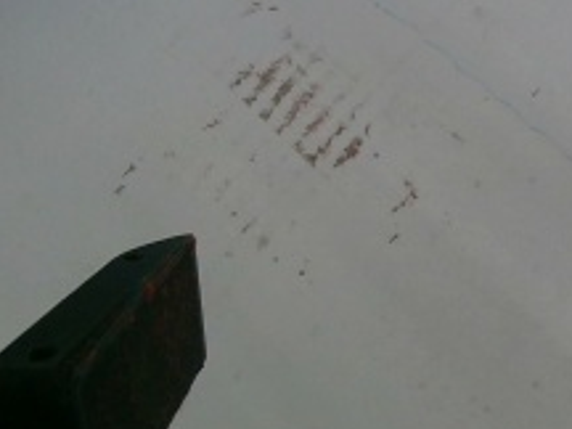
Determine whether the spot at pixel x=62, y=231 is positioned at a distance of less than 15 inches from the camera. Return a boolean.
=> True
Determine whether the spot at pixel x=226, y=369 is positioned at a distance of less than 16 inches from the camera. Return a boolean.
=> True
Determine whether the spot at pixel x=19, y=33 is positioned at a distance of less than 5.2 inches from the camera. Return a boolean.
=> False
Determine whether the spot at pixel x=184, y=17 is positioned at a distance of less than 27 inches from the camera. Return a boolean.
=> True
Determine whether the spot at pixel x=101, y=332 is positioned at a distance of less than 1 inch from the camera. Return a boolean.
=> False
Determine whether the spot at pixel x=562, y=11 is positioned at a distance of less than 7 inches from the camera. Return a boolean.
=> False
